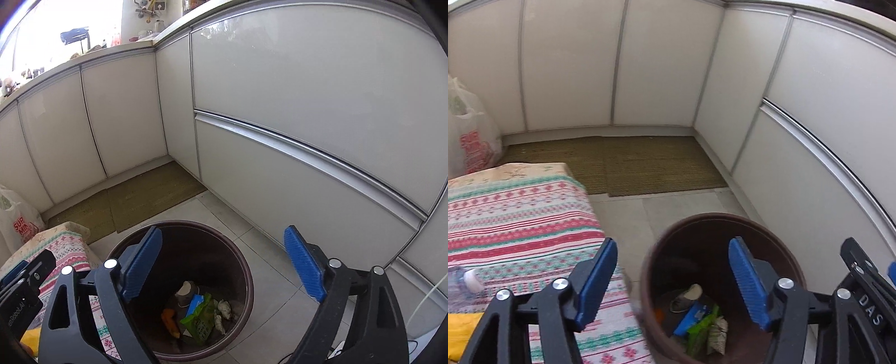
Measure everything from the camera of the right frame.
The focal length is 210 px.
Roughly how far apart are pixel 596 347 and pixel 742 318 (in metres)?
0.333

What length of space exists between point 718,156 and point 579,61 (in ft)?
2.224

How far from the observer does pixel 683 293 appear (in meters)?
0.433

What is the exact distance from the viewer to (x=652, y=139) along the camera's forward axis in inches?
40.42

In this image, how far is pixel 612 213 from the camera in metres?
0.655

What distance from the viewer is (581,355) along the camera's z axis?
16.5 cm

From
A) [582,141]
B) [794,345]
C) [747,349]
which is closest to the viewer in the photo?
[794,345]

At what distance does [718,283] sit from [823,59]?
1.951 ft

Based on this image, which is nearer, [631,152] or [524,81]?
[524,81]

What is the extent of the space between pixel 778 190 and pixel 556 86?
34.33 inches

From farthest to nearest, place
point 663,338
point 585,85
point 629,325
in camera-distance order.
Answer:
point 585,85, point 629,325, point 663,338

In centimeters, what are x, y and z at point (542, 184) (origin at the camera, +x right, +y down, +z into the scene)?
(-24.6, 0.3, 35.2)

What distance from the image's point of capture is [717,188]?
0.850 metres

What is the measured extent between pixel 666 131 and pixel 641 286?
34.96 inches

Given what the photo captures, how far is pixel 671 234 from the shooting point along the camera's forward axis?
30.1 centimetres

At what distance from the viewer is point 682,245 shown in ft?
1.100

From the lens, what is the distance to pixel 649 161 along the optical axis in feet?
2.922

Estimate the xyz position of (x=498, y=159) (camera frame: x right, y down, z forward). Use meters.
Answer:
(-0.742, -0.104, 0.680)

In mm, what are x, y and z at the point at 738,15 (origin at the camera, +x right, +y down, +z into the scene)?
(249, -635, 591)

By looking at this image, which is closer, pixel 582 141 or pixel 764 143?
pixel 764 143

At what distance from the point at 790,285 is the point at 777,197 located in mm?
556

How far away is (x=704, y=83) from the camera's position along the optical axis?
889mm

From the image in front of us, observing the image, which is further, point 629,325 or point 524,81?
point 524,81
